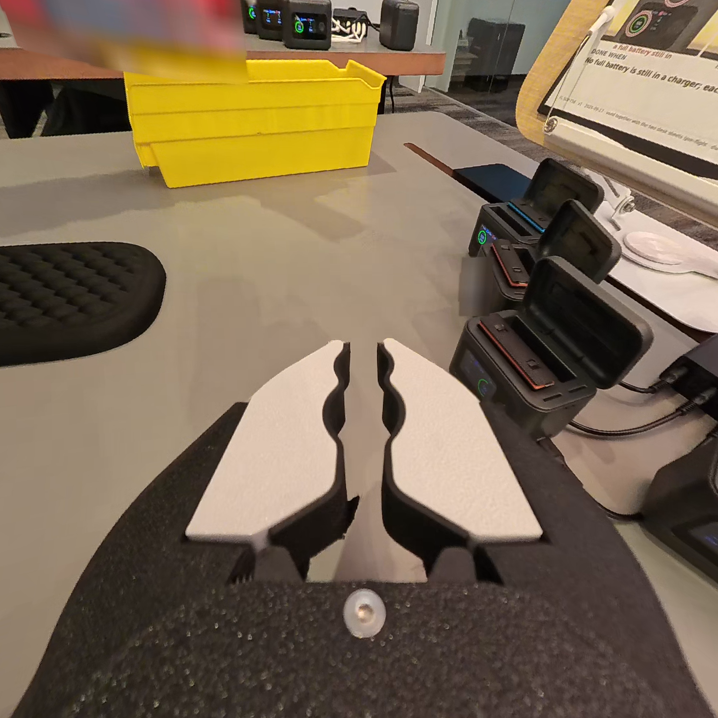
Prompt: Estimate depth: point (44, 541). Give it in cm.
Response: The camera is 17.0 centimetres from point (44, 541).

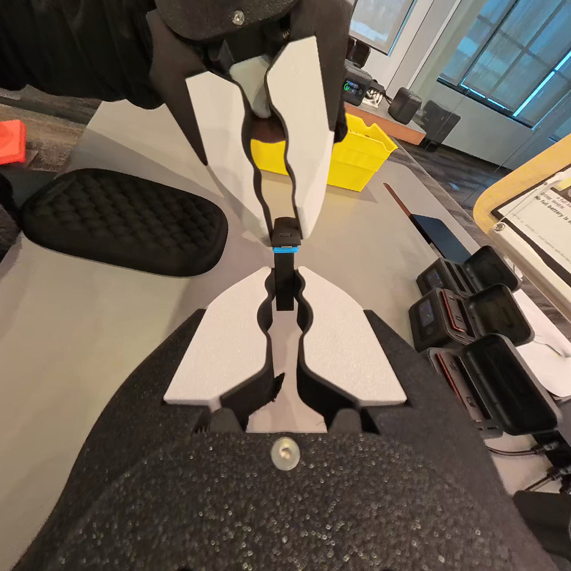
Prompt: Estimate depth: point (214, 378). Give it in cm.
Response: The camera is 6.9 centimetres from point (214, 378).

